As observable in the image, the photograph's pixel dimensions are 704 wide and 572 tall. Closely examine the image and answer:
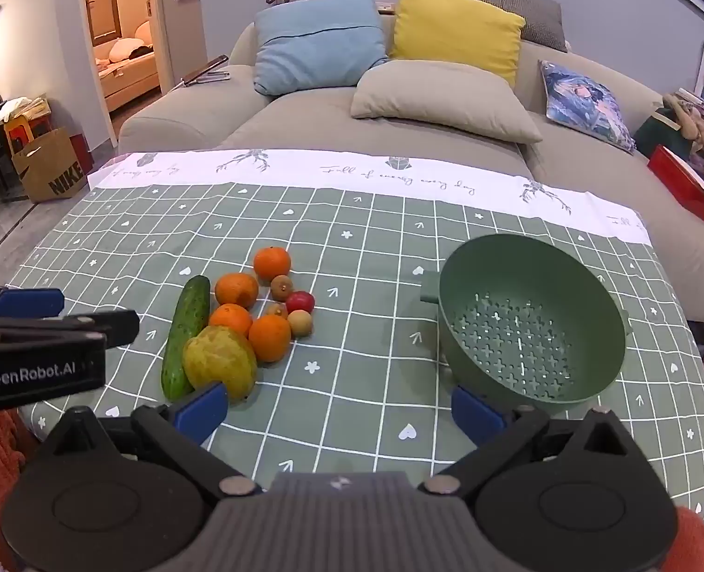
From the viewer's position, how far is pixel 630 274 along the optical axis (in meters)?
0.430

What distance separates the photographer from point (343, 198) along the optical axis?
0.531 meters

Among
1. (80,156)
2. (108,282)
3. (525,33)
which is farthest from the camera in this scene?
(80,156)

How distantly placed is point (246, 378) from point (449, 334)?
0.170 m

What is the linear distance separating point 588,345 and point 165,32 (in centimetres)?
328.3

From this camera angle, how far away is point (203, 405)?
0.334ft

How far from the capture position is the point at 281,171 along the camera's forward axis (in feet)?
1.957

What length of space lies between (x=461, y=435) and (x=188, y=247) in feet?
1.333

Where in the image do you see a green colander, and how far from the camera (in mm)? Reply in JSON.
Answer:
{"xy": [530, 319], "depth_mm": 366}

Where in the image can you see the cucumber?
(186, 335)

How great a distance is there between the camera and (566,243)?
471mm

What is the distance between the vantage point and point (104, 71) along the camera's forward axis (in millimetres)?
2299

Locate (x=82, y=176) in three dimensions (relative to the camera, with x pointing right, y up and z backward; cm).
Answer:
(-155.2, 66.4, -149.5)

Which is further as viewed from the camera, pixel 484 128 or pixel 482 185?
pixel 484 128

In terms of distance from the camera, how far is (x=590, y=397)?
0.210m

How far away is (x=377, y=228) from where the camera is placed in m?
0.473

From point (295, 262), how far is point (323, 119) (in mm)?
510

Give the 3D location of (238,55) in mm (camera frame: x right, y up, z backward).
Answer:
(-433, 912, -1090)

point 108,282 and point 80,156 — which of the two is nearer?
point 108,282
